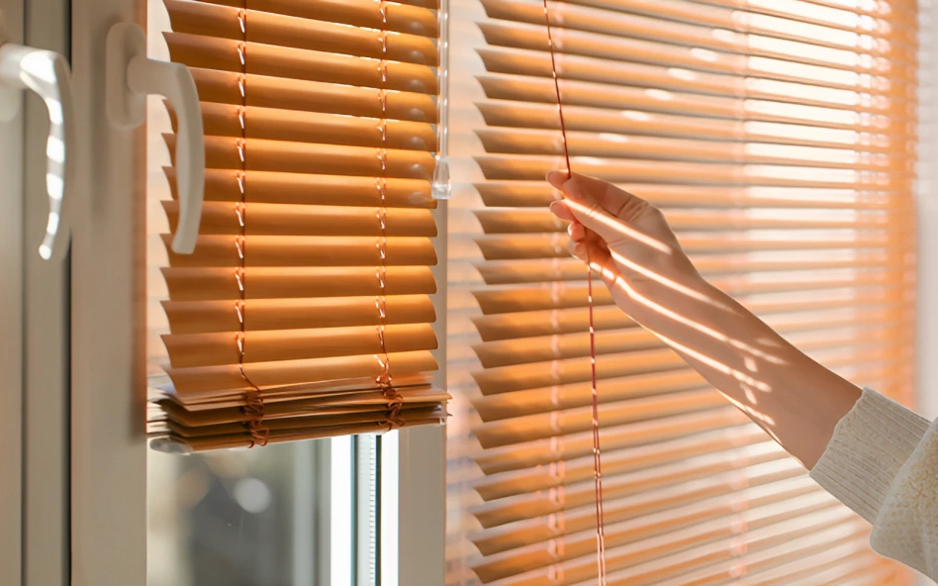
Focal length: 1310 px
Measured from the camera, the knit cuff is ninety centimetres away.
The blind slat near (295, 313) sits ninety-one centimetres from the camera.
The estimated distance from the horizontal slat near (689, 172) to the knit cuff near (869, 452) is thirty-eight centimetres.
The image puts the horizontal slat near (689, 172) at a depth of one hundred twenty centimetres.
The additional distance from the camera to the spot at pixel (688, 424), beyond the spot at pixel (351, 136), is twenty-six centimetres.
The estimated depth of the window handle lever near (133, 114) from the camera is eighty-five centimetres.
